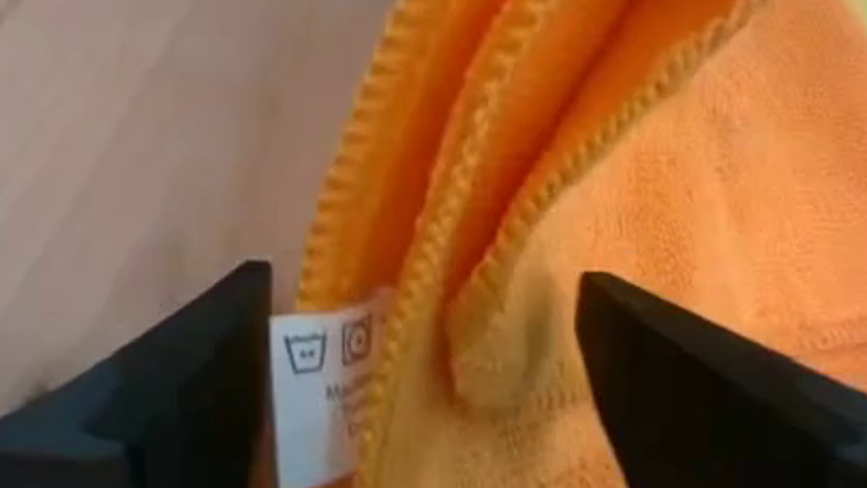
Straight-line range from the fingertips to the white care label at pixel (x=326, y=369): 31mm.
